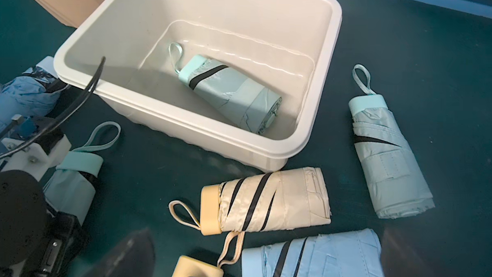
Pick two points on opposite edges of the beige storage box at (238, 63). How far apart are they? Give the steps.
True size ≈ 30.3 cm
Opposite edges: (92, 12), (321, 92)
Size in the image = sqrt((321 - 92)^2 + (92 - 12)^2) = 243 px
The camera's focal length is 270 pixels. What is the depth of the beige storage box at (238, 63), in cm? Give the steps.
Depth = focal length * true size / size in the image = 270 * 30.3 / 243 = 33.7 cm
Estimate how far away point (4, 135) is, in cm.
37.5
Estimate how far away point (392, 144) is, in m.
0.38
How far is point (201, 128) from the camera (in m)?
0.28
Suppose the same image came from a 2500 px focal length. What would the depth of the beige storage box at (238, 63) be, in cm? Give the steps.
Depth = focal length * true size / size in the image = 2500 * 30.3 / 243 = 311.7 cm
